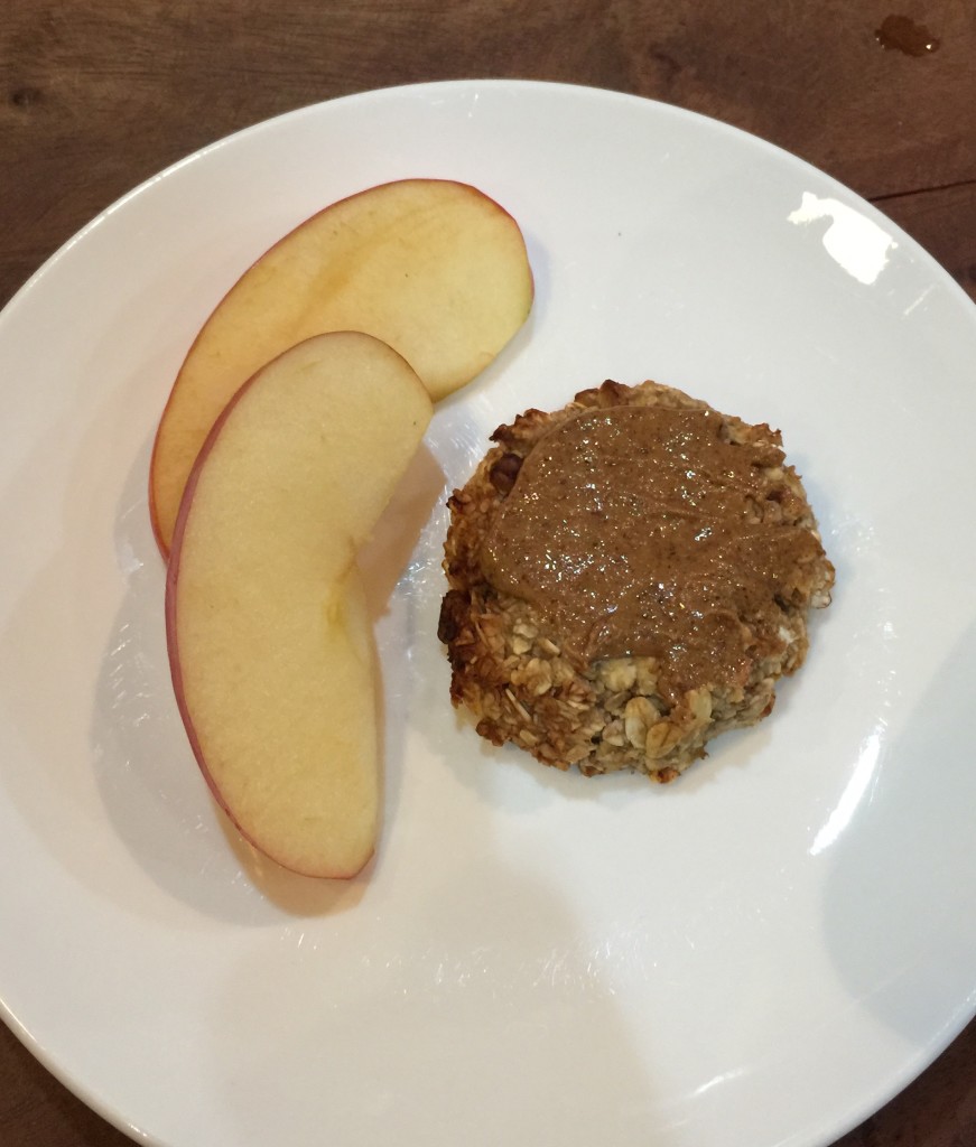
Input: Report the depth value at the apple slice located at (290, 598). (Unit: millimeters) Reply in plain English.
Output: Around 177 mm.
Input: how far away is the baked oat cookie located at (628, 580) from the camera in this shot
(Unit: millimeters) Reply in plain English.
Output: The camera is 175 mm from the baked oat cookie located at (628, 580).
Input: Tell me which of point (309, 75) and point (793, 527) sits nearer to the lens. Reply in plain English.
Output: Point (793, 527) is closer to the camera.
Input: In this picture, how far from the camera is the glossy nut butter located at (656, 538)? (Unit: millimeters) Reply in plain English.
Output: The camera is 177 mm from the glossy nut butter located at (656, 538).
